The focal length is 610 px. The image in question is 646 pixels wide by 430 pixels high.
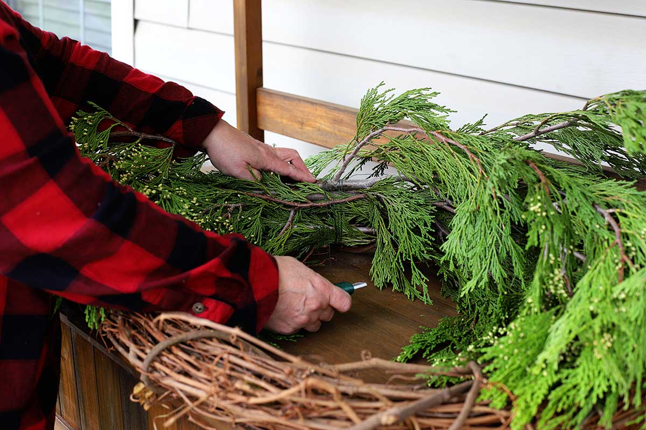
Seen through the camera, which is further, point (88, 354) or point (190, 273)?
point (88, 354)

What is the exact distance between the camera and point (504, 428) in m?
0.58

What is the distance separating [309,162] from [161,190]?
42 centimetres

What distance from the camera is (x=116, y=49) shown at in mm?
2770

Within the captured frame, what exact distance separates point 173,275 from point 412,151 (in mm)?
449

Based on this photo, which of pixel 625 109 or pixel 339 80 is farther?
pixel 339 80

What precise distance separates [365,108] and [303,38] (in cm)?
98

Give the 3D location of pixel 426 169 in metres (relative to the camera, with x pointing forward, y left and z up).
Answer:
(0.93, -0.16, 0.07)

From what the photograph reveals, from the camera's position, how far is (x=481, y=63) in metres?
1.48

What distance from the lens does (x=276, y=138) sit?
2.16m

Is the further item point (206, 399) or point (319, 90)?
point (319, 90)

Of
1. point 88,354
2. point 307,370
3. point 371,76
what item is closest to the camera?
point 307,370

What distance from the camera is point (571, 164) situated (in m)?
0.97

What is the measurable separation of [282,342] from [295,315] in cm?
5

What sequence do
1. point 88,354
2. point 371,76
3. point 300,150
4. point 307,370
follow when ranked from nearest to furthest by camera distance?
1. point 307,370
2. point 88,354
3. point 371,76
4. point 300,150

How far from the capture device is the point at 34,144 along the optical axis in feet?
1.95

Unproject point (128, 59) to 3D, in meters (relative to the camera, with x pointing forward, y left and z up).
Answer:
(2.73, 0.87, 0.69)

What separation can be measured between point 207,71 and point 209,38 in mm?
125

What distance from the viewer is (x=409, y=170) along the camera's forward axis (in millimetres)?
958

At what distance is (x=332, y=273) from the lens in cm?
99

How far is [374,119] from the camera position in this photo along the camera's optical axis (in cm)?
103

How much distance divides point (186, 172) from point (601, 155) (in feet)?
2.09

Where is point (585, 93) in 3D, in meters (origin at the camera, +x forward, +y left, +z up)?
(1.32, -0.57, 0.26)
